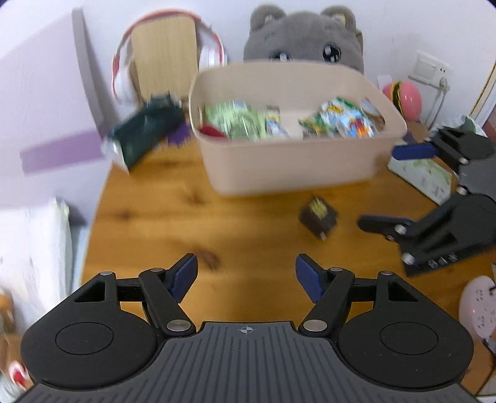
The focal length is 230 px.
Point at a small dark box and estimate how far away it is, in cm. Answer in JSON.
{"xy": [317, 218], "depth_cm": 28.2}
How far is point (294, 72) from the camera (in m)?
0.359
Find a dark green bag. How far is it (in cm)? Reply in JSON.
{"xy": [145, 130], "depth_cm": 36.7}
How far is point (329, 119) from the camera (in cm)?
35.9
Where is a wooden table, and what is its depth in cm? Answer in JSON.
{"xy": [154, 223], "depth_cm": 31.5}
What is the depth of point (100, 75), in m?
0.401
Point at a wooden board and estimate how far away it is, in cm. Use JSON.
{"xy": [164, 59], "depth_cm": 37.9}
